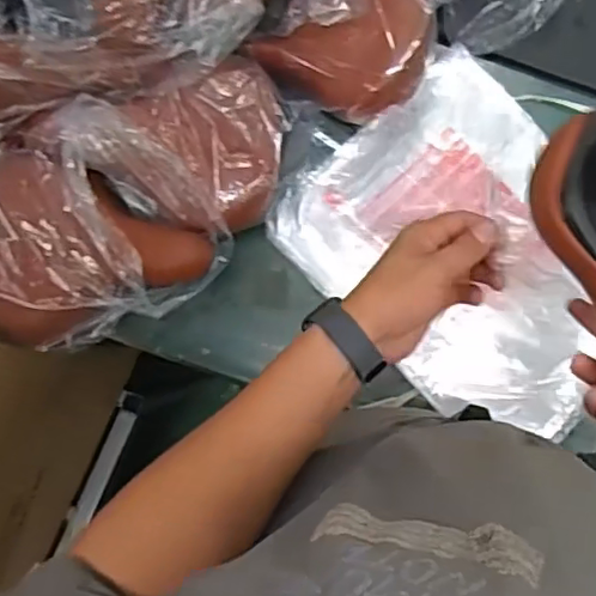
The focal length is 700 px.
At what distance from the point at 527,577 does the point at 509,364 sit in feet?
1.75

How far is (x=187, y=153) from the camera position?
2.400 feet

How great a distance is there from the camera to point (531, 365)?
0.76m

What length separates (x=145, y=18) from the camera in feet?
1.93

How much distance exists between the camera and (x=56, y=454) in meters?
1.01

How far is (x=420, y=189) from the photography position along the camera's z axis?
0.80 metres

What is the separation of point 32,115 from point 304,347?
1.400 feet

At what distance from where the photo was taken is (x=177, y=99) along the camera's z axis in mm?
735

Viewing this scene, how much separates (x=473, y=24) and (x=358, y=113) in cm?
17.1

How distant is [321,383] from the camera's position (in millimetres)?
484

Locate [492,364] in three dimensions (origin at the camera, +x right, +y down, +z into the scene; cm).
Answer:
(22.3, 7.5, 77.4)

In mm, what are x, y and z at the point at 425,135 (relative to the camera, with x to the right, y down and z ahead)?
(150, -188, 797)

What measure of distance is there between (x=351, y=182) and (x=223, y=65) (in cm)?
18.9

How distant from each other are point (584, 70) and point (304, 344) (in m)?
0.51

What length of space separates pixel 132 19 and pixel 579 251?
39.6 cm

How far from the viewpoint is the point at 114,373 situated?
1.10m

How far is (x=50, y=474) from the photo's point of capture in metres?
1.01

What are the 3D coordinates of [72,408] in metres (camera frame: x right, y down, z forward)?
(-0.300, 0.150, 1.011)
